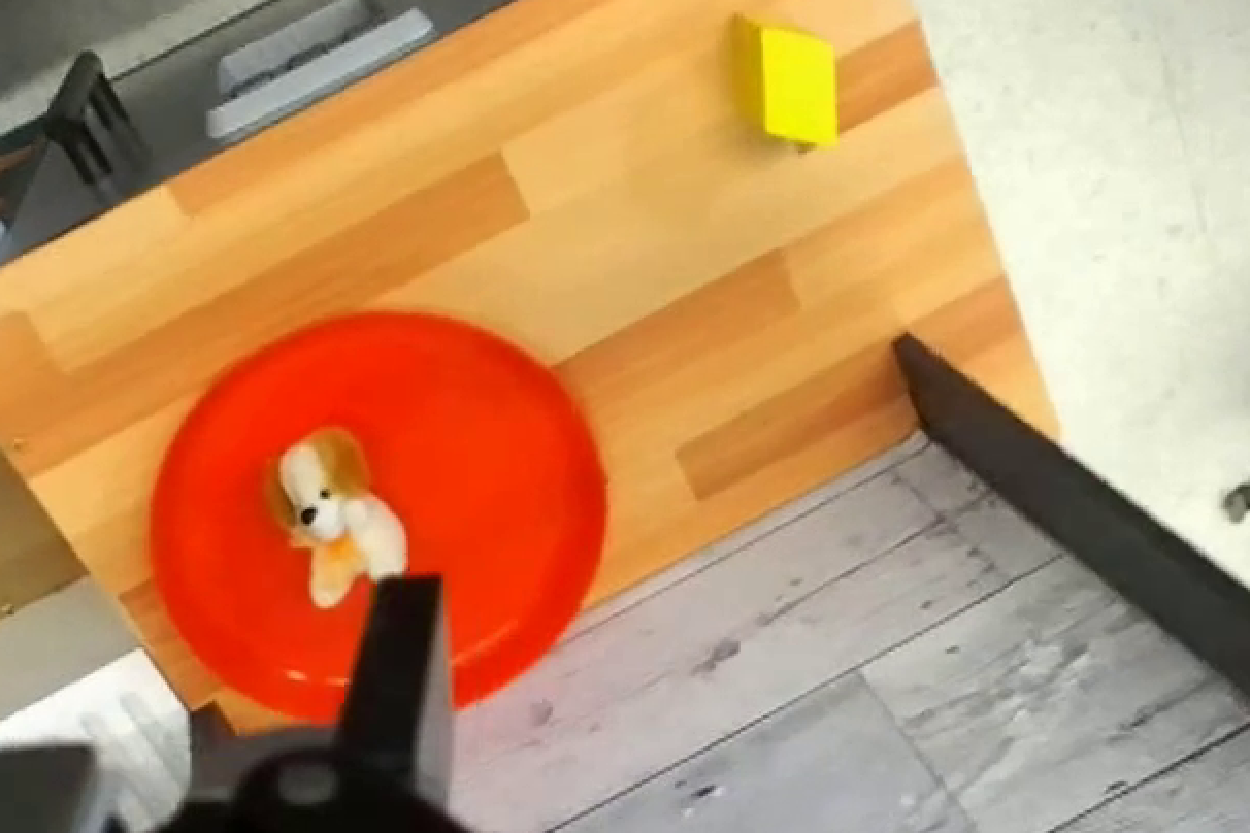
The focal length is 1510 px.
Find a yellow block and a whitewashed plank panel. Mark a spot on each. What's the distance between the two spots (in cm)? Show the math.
Yellow block: at (793, 87), depth ≈ 54.4 cm
Whitewashed plank panel: at (776, 765), depth ≈ 51.7 cm
Gap in the image plane ≈ 23.9 cm
Depth gap = 54.4 − 51.7 = 2.7 cm
Straight-line distance = √(gap in the image plane² + depth gap²) = √(23.9² + 2.7²) = 24.1 cm
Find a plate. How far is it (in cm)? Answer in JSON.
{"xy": [494, 497], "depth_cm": 60.8}
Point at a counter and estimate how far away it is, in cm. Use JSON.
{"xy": [588, 157], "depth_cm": 58.2}
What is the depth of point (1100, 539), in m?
0.519
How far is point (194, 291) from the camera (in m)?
0.571
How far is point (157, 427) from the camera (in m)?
0.587
